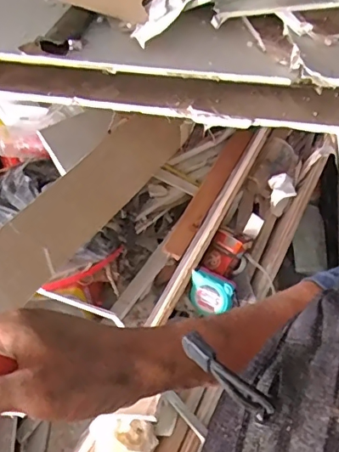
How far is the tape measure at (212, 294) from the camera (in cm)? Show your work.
Edge pixels: (205, 268), (205, 315)
Real size: about 7.3 cm
Apparent size = 315 - 268 = 47 px
Focal length: about 480 px
Distance = focal length * real size / apparent size = 480 * 7.3 / 47 = 74.6 cm
